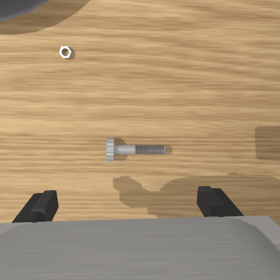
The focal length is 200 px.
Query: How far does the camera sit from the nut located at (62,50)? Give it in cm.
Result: Approx. 17.8 cm
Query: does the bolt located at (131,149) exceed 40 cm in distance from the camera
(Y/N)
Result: N
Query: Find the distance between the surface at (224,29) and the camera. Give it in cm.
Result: Approx. 19.0 cm
